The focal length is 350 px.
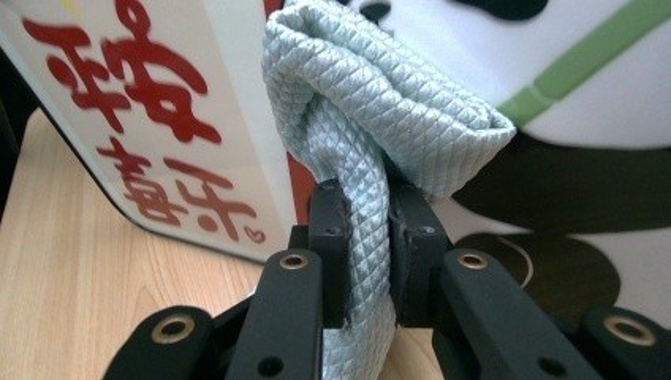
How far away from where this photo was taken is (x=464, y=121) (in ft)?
0.244

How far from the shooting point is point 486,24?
0.071m

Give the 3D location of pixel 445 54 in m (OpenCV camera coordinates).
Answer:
(0.025, -0.031, 0.078)

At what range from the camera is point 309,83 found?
0.259 feet

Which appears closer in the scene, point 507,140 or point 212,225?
point 507,140

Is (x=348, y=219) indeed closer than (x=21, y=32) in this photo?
Yes

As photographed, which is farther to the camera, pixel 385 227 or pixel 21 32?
pixel 21 32

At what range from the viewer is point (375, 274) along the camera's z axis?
82 millimetres

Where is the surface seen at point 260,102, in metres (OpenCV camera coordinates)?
(-0.024, -0.028, 0.110)

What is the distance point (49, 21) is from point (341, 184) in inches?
5.38

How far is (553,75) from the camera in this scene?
0.071 m

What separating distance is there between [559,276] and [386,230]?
65 mm

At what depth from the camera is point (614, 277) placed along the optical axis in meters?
0.100

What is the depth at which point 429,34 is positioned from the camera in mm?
77

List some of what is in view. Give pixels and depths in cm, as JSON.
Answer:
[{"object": "pale green cloth", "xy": [372, 119], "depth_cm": 7.8}]

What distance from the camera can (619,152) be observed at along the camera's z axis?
7.7 cm

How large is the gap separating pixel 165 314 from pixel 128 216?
197 mm

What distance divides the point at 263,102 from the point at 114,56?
0.232 ft
